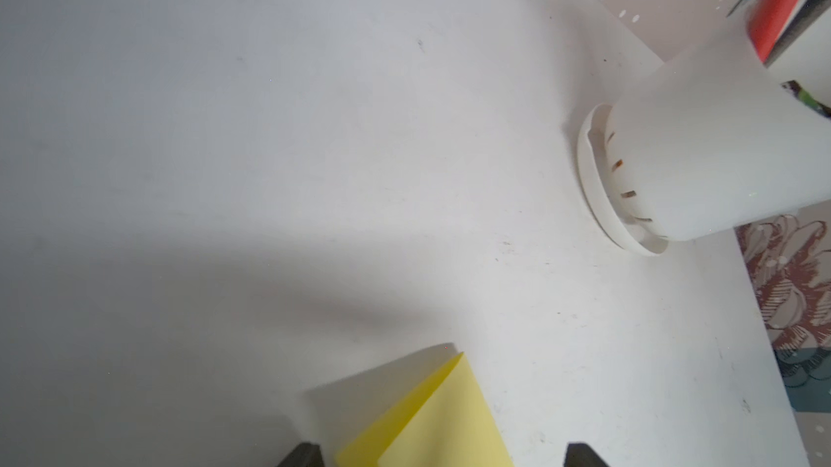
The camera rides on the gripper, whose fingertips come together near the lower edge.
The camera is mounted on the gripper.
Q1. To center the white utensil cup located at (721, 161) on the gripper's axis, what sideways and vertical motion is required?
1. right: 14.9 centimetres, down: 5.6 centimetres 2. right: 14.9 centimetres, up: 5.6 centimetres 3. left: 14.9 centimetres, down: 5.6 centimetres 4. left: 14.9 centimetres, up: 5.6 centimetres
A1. 2

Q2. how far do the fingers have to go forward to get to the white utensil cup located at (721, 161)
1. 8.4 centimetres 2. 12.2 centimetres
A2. 2

